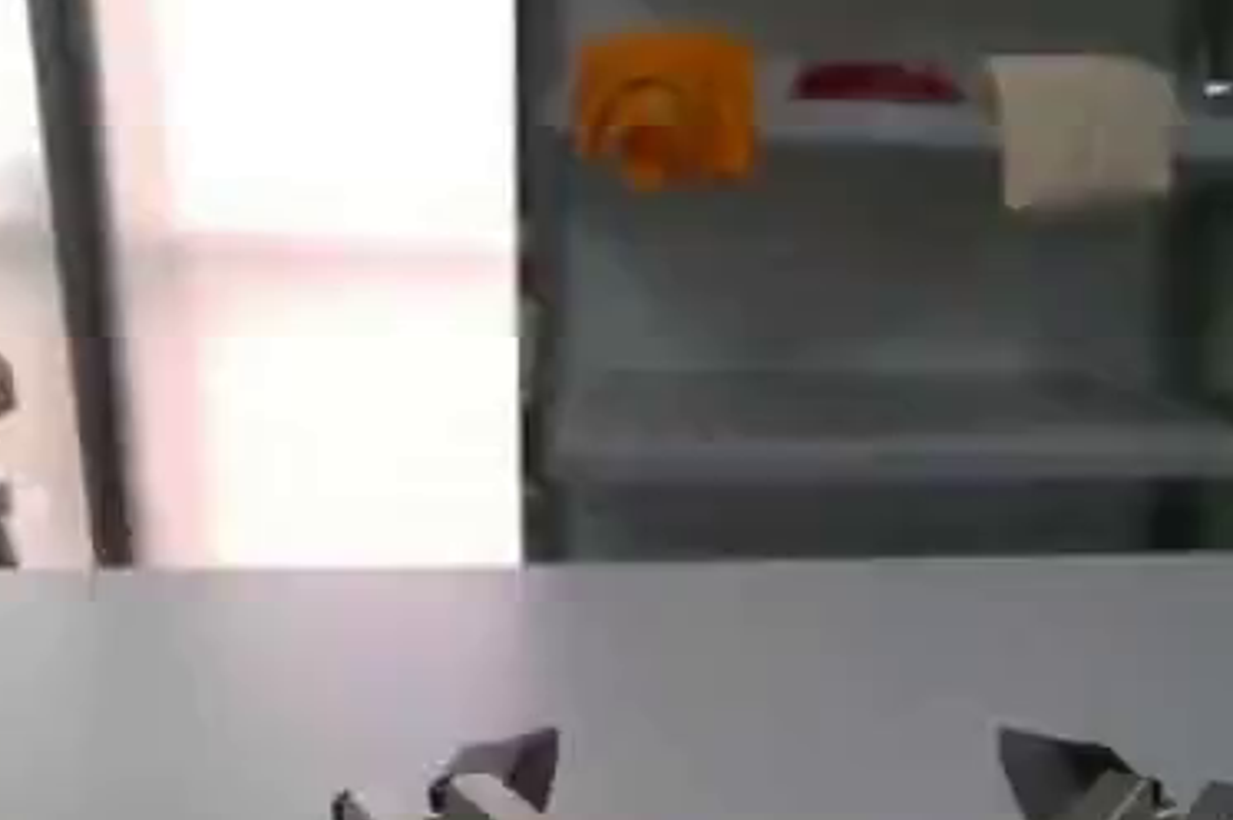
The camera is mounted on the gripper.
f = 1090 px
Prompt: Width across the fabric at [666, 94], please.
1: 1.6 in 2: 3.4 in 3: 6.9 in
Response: 3

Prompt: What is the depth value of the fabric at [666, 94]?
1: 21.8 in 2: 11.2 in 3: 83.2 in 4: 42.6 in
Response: 4

